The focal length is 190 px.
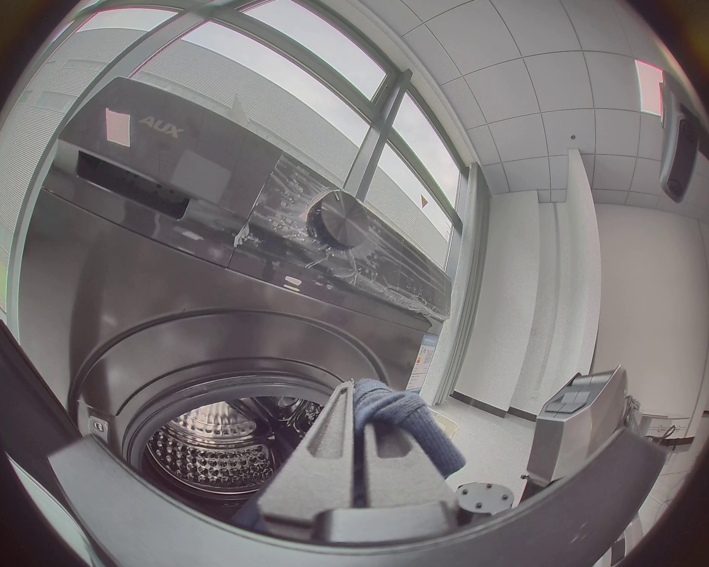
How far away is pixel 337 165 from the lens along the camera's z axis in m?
1.071

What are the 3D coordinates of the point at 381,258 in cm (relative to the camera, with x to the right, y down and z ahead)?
(3.3, -3.0, 23.1)

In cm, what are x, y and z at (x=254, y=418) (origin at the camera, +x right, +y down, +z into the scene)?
(-27.7, 37.6, 43.0)

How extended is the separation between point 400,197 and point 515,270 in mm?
1693

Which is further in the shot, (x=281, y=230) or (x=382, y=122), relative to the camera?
(x=382, y=122)

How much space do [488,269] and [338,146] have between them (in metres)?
2.140

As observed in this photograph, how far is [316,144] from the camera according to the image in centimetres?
95.9

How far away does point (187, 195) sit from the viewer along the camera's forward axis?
10.3 cm

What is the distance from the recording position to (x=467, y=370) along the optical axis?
197.7cm

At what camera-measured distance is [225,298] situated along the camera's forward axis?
0.137 metres

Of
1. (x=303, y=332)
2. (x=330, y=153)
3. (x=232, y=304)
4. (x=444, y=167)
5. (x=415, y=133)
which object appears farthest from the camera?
(x=444, y=167)

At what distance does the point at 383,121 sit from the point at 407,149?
0.353 metres

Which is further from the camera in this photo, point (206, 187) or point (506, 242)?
point (506, 242)

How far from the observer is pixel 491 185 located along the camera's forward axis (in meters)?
2.139

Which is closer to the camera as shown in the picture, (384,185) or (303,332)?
(303,332)

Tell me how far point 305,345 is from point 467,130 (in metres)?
2.515

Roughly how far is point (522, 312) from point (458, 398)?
124.3cm

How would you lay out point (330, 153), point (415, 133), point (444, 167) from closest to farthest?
point (330, 153), point (415, 133), point (444, 167)

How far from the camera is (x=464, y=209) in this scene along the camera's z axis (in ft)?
6.430

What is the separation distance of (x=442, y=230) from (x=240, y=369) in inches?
83.69

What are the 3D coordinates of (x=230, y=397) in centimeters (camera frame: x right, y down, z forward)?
(-11.5, 10.6, 14.4)

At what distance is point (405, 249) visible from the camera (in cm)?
27.0

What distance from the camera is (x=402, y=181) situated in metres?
1.401
